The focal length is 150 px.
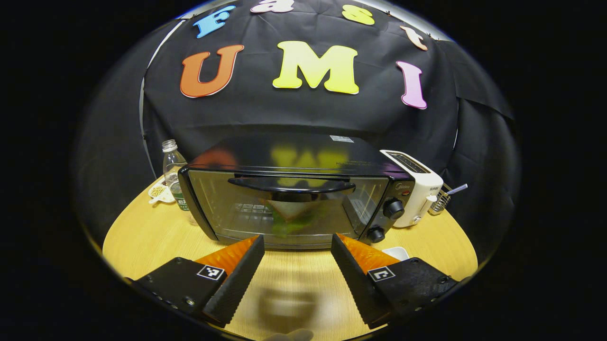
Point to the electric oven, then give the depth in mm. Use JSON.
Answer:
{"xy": [294, 199], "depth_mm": 143}

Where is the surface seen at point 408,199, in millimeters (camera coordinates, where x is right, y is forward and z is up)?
(157, 179, -42)

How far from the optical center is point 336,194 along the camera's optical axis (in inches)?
5.87

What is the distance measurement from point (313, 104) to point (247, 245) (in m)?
0.554

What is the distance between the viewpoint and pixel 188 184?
15.7 centimetres

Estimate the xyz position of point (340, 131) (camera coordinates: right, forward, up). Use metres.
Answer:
(0.155, 0.561, 0.191)

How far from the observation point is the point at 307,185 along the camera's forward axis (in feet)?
0.481

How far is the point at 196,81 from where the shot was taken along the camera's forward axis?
401mm

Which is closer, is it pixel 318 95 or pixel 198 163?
pixel 198 163

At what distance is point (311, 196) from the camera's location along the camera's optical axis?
14.3 cm

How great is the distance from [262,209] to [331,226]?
103 millimetres

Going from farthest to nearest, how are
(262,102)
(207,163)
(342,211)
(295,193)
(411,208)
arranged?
(262,102)
(411,208)
(342,211)
(207,163)
(295,193)

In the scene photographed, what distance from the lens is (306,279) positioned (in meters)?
0.195

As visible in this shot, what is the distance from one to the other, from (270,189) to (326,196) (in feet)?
0.179

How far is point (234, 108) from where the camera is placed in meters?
0.493

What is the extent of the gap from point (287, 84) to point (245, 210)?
52.7cm

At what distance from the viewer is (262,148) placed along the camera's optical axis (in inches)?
8.73

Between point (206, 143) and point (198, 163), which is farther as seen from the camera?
point (206, 143)
